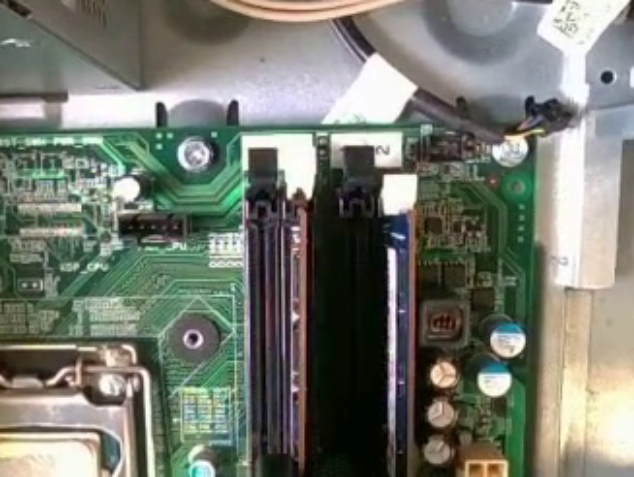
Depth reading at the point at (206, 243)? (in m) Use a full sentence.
The point at (206, 243) appears at a camera distance of 0.178 m.
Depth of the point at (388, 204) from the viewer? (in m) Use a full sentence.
Relative to the camera, the point at (388, 204) sits at a depth of 0.156 m.
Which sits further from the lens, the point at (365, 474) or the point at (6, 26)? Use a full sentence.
Out of the point at (6, 26) and the point at (365, 474), the one further from the camera is the point at (365, 474).
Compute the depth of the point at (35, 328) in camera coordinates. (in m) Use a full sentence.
In camera coordinates, the point at (35, 328) has a depth of 0.177 m.
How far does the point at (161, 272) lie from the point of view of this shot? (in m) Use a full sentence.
The camera sees the point at (161, 272) at a depth of 0.178 m.
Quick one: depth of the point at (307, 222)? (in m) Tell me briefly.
The depth of the point at (307, 222) is 0.156 m.
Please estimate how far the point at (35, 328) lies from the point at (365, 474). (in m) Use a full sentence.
The vector from the point at (35, 328) to the point at (365, 474) has a length of 0.084 m.
